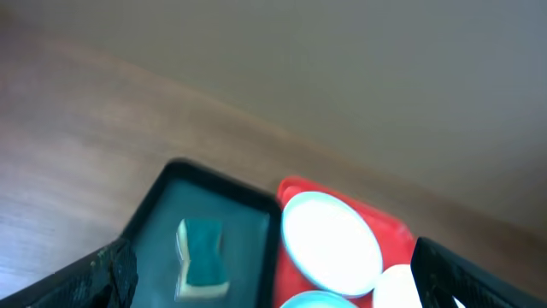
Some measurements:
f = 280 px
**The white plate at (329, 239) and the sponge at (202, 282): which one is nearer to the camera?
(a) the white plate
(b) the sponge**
b

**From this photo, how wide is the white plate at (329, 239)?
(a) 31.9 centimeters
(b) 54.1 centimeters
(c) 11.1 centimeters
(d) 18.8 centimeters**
d

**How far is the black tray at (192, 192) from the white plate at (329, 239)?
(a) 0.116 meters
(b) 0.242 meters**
b

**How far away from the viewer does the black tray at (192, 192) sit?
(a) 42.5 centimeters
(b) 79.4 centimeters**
a

